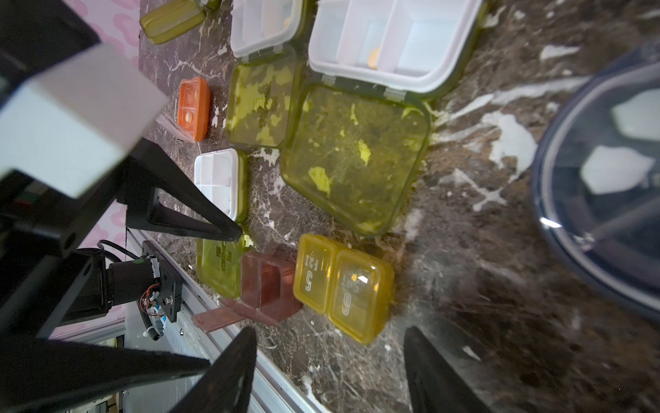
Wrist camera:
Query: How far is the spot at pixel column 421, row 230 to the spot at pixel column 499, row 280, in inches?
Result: 1.5 in.
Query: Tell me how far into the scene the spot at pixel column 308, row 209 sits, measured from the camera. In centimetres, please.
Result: 17.4 cm.
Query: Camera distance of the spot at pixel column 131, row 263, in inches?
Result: 14.9 in.
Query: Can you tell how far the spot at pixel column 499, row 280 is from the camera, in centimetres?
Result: 10.0 cm.
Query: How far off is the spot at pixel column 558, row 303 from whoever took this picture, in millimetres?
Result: 88 mm.
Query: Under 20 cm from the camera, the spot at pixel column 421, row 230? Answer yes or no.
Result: Yes.
